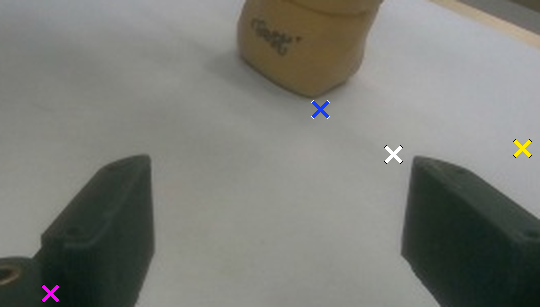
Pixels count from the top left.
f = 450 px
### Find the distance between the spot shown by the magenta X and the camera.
2.6 inches.

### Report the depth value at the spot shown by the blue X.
11.2 inches.

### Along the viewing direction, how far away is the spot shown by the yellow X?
11.6 inches.

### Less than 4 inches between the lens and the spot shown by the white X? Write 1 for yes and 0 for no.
0

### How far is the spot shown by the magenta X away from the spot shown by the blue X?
9.2 inches.

